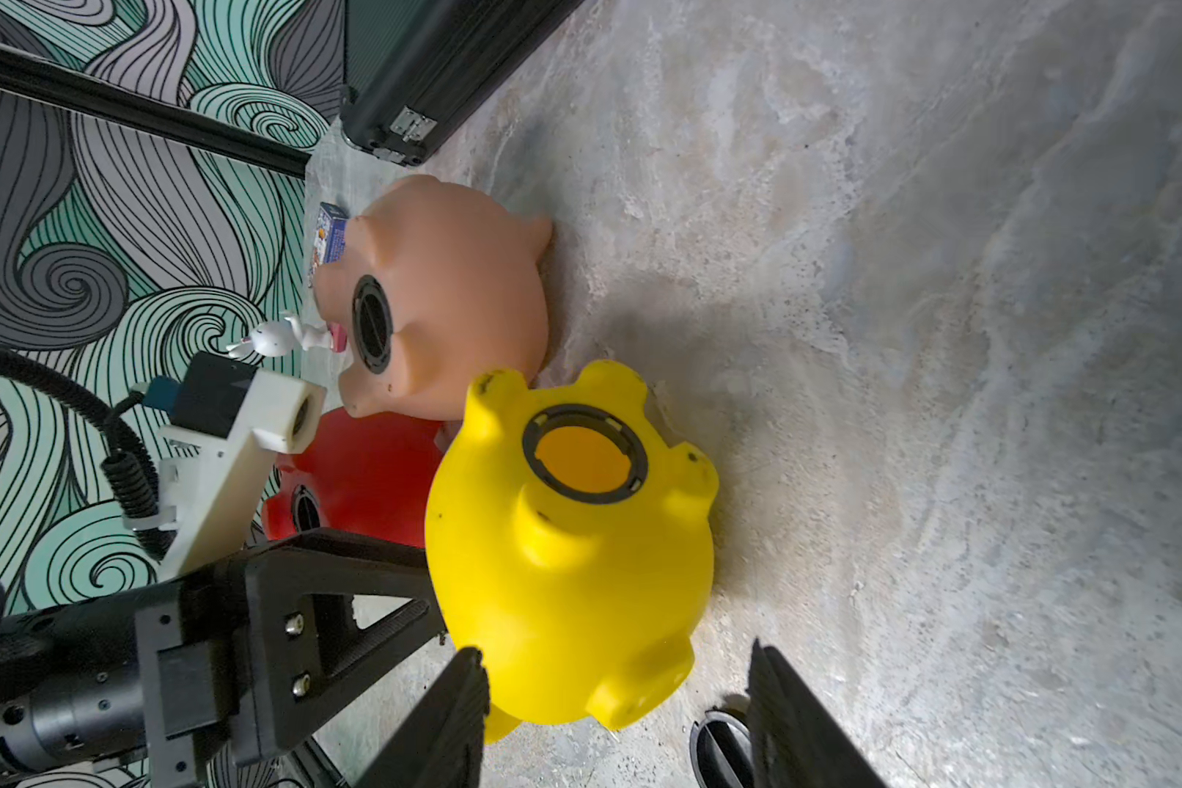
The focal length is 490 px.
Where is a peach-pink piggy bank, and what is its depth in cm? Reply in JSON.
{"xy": [432, 289], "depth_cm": 21.8}
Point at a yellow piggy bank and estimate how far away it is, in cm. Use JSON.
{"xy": [570, 546], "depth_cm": 13.9}
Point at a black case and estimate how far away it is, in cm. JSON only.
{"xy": [447, 20], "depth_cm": 28.4}
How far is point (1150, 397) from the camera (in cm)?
12.0
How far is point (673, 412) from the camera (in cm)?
22.1
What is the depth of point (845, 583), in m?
0.17
